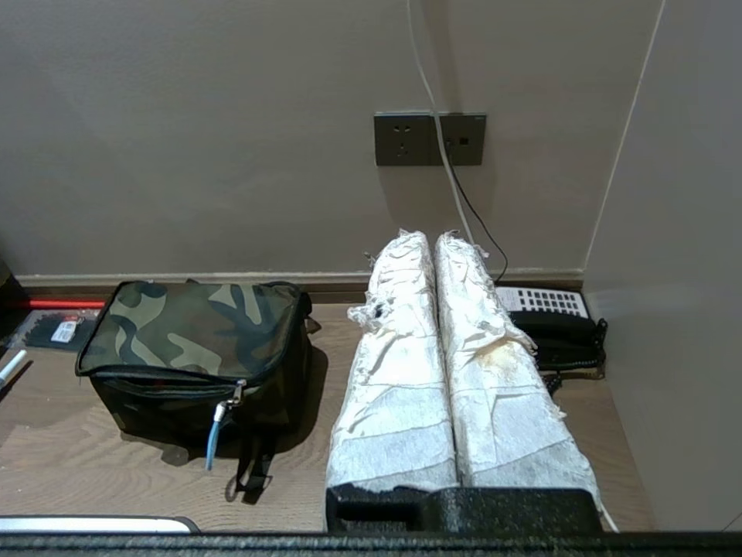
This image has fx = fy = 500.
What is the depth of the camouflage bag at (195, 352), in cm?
79.6
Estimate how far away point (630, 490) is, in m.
0.747
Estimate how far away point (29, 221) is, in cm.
92.4
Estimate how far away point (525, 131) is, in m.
0.794
